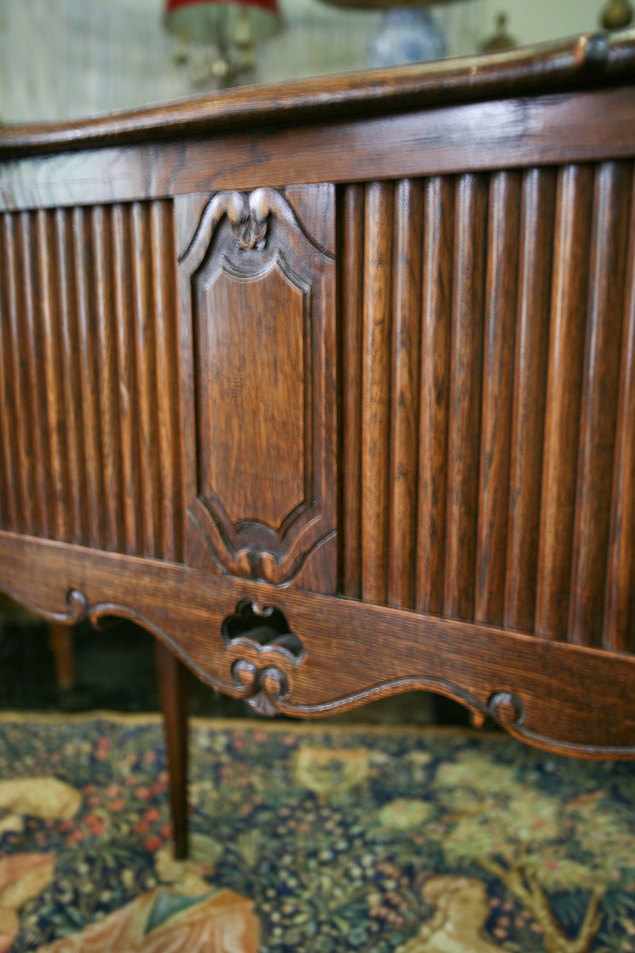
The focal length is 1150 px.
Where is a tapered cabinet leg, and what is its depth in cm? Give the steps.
Pixel: (175, 739)
Opposite edges: (162, 643), (183, 857)
Size in pixels = sqrt((183 - 162)^2 + (857 - 643)^2) = 215 px
Physical size: about 27.0 cm
Depth = focal length * physical size / size in pixels = 1150 * 27.0 / 215 = 144.4 cm
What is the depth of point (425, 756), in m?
1.785
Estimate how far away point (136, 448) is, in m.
1.200
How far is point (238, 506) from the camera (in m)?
1.132
